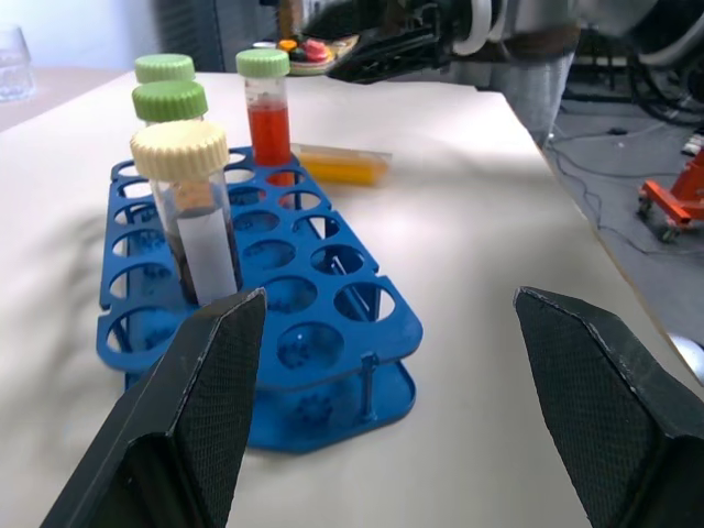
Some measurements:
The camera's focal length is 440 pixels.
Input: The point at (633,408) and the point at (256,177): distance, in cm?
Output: 27.7 cm.
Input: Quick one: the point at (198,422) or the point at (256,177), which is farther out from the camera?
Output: The point at (256,177).
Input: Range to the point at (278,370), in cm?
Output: 16.7 cm.
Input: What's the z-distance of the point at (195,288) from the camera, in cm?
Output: 18.9 cm.
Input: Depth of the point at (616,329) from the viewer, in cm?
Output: 7.3 cm.
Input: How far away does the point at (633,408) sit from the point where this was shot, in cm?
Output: 6.2 cm.
